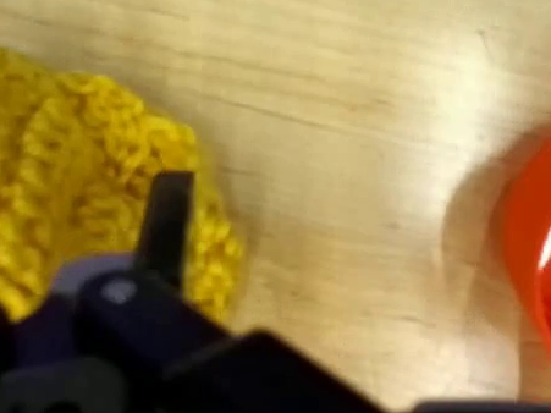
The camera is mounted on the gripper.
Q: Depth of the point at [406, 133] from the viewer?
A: ~21.9 centimeters
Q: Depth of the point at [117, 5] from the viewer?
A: ~21.5 centimeters
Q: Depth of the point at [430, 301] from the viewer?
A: ~22.1 centimeters
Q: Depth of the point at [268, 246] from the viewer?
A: ~21.8 centimeters
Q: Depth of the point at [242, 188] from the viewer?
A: ~21.8 centimeters
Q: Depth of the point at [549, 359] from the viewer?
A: ~22.3 centimeters
